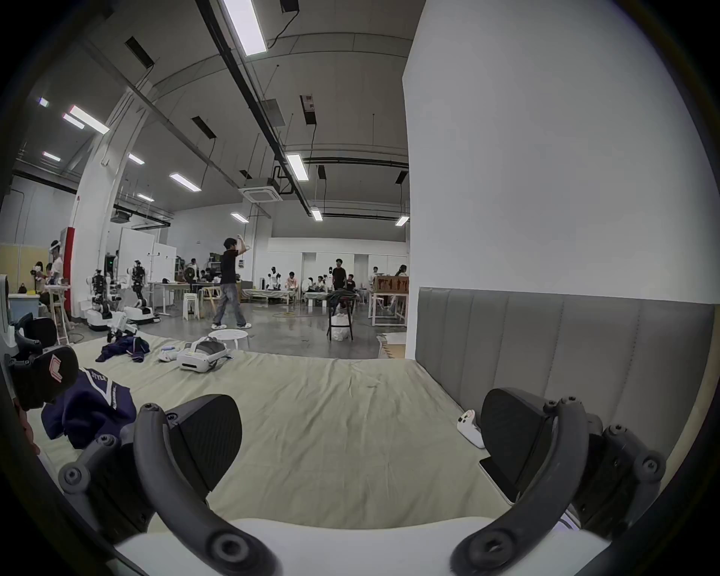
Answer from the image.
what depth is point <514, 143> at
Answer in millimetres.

385

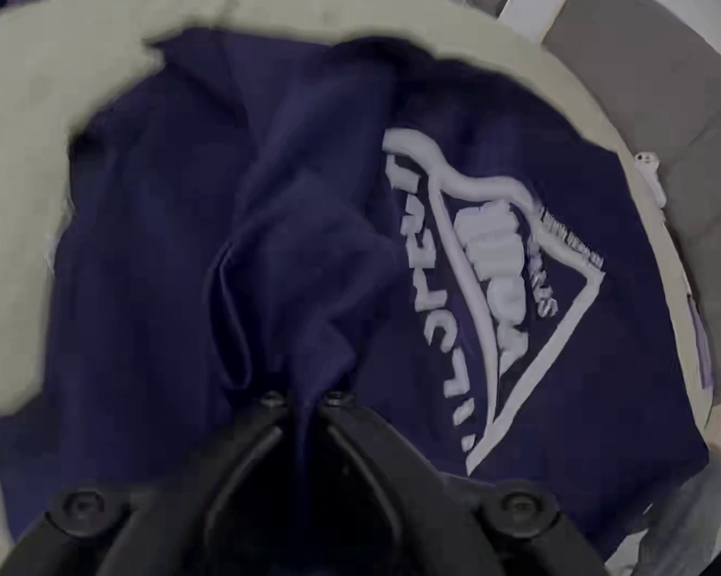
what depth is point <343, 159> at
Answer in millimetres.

146

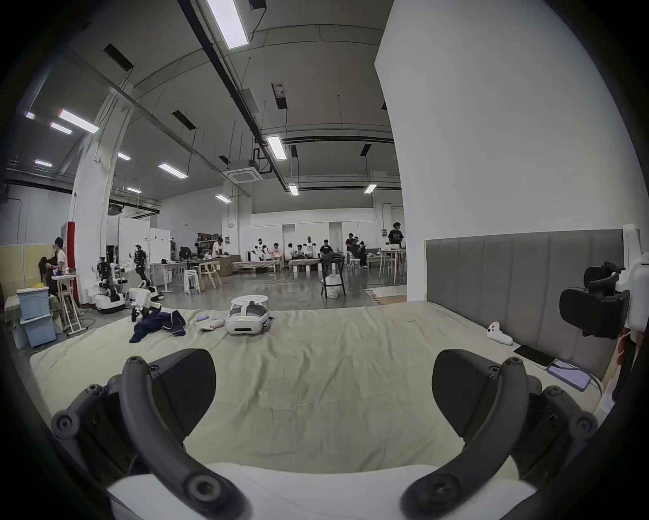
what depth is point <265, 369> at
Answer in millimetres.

488

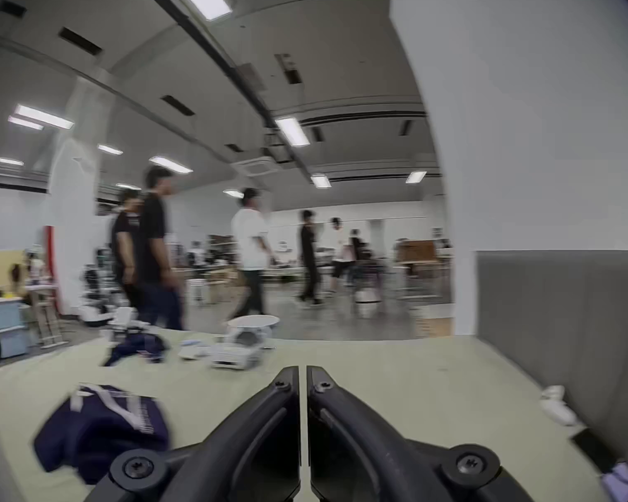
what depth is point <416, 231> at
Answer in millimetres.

6693

